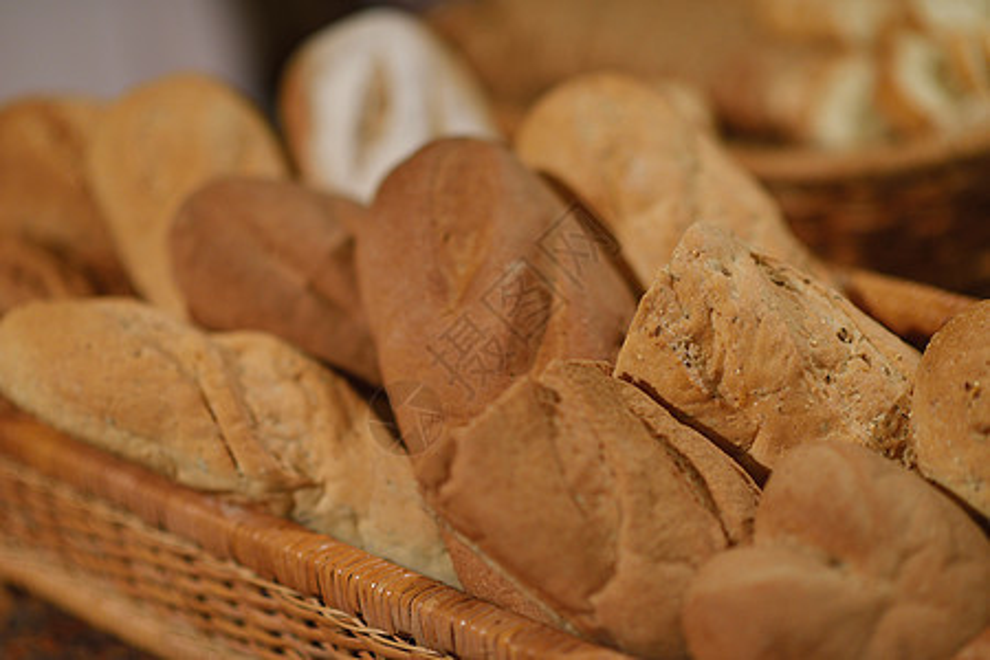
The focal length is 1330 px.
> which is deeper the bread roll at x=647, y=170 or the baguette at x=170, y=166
It's the baguette.
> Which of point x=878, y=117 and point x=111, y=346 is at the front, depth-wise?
Looks like point x=111, y=346.
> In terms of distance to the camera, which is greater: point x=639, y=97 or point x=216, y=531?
I'd go with point x=639, y=97.
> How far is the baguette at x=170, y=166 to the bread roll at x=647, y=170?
Just about 9 inches.
